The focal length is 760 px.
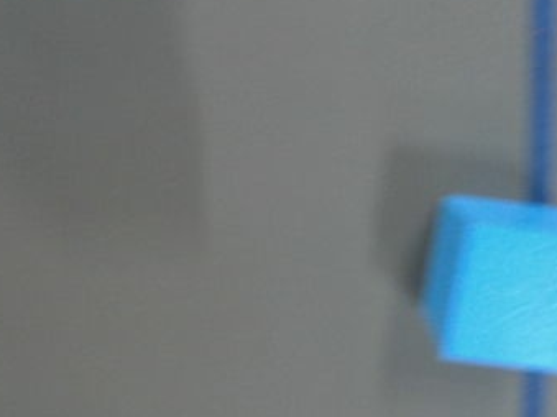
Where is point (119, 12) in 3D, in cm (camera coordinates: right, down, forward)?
(-6.1, -7.5, 29.0)

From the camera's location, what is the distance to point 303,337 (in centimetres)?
31.6

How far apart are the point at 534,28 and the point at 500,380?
0.471 ft

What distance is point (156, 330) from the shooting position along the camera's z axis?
317 millimetres

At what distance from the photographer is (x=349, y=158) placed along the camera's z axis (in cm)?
30.0

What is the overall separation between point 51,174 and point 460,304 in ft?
0.539

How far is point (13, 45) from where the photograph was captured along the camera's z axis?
0.293 meters

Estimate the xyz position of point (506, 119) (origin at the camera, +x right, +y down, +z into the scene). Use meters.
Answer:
(0.089, -0.035, 0.295)

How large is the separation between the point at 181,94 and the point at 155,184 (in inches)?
1.47

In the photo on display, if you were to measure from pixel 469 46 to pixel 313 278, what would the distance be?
0.110 metres

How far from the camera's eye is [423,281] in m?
0.310

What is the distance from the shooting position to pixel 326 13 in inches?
11.36

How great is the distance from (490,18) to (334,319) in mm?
134

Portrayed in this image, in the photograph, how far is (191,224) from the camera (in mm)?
307

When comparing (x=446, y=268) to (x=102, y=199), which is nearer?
(x=446, y=268)

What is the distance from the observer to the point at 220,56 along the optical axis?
0.293 metres

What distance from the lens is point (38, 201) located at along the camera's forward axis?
12.02 inches

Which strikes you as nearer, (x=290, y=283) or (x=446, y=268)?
(x=446, y=268)

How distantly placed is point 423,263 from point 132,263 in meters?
0.118

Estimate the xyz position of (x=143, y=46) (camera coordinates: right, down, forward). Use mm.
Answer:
(-52, -62, 292)

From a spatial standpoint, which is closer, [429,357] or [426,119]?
[426,119]
